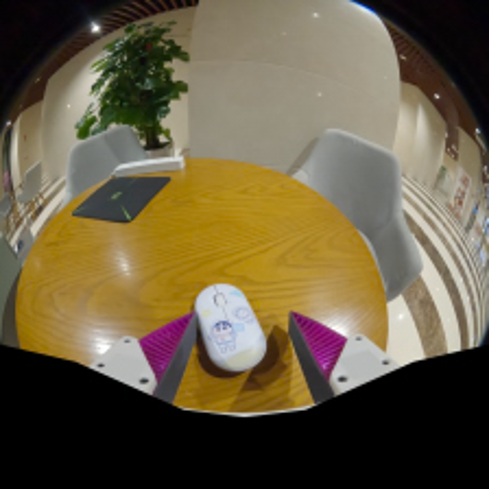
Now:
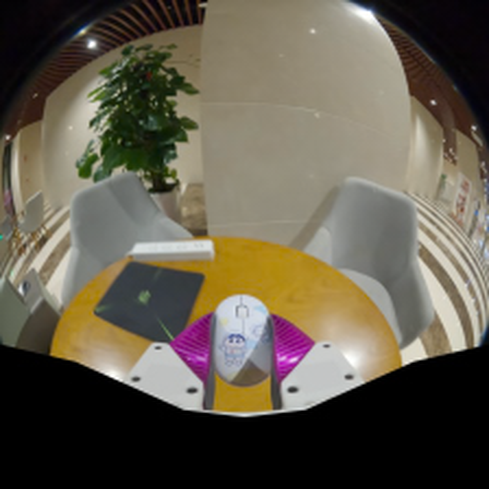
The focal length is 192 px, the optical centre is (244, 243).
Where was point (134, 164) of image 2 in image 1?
[129, 121]
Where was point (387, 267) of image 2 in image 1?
[369, 218]
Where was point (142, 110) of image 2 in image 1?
[140, 74]
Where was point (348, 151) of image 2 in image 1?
[329, 107]
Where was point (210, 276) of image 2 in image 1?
[177, 180]
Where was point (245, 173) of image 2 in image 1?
[227, 119]
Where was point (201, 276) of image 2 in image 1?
[168, 178]
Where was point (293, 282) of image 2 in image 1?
[251, 183]
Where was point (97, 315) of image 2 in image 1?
[73, 215]
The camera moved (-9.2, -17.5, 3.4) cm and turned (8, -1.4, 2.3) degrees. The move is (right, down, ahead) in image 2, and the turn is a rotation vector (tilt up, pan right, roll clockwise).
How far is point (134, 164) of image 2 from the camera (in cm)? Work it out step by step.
In image 1: (129, 121)
Lens distortion: too large to triangulate
Depth by eye ≈ 109.7 cm
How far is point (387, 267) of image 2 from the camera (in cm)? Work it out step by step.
In image 1: (369, 218)
Lens distortion: too large to triangulate
Depth by eye ≈ 82.4 cm
